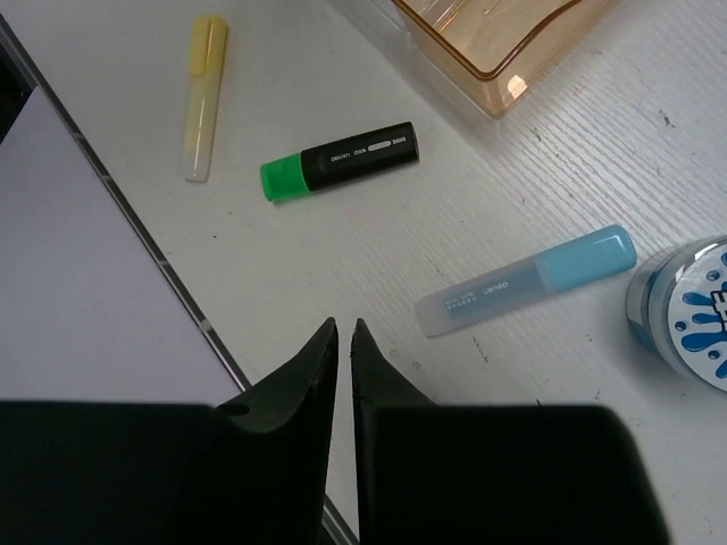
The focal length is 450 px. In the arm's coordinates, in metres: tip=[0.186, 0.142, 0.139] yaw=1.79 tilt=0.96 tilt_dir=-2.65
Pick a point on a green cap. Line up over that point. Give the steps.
Green cap: pixel (284, 182)
Spot straight below the gripper: (428, 312)
Error right in the picture ≈ -0.092 m
Error up in the picture ≈ 0.083 m
Picture right, in the arm's axes = (cos(yaw), sin(yaw)) = (cos(1.79), sin(1.79)) = (-0.217, 0.976)
Picture up, in the arm's axes = (-sin(yaw), cos(yaw)) = (-0.976, -0.217)
Move = error right × picture right + error up × picture up = -0.092 × (-0.217, 0.976) + 0.083 × (-0.976, -0.217) = (-0.061, -0.108) m
Target = tip + move = (0.186, 0.142) + (-0.061, -0.108) = (0.125, 0.034) m
Length of the move = √((-0.061)² + (-0.108)²) = 0.124 m
Lined up already (within 0.02 m)? 0.124 ≥ 0.02, so no
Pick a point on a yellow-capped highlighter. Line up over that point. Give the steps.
Yellow-capped highlighter: pixel (208, 27)
Spot straight below the gripper: (428, 312)
Error right in the picture ≈ -0.156 m
Error up in the picture ≈ 0.198 m
Picture right, in the arm's axes = (cos(yaw), sin(yaw)) = (cos(1.79), sin(1.79)) = (-0.217, 0.976)
Picture up, in the arm's axes = (-sin(yaw), cos(yaw)) = (-0.976, -0.217)
Move = error right × picture right + error up × picture up = -0.156 × (-0.217, 0.976) + 0.198 × (-0.976, -0.217) = (-0.159, -0.195) m
Target = tip + move = (0.186, 0.142) + (-0.159, -0.195) = (0.027, -0.053) m
Length of the move = √((-0.159)² + (-0.195)²) = 0.252 m
Lined up already (within 0.02 m)? 0.252 ≥ 0.02, so no
